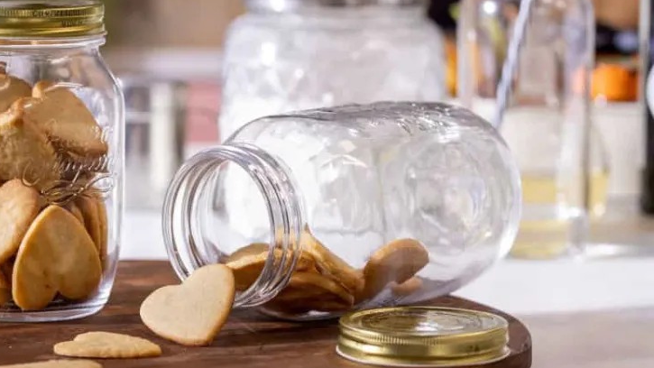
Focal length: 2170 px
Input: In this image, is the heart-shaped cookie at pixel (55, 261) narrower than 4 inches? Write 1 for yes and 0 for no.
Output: 1
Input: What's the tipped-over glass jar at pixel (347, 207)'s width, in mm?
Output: about 101 millimeters
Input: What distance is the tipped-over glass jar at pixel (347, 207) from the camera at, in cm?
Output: about 107.3 centimeters
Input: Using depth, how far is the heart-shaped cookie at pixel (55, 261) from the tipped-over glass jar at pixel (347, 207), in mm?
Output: about 147 millimeters
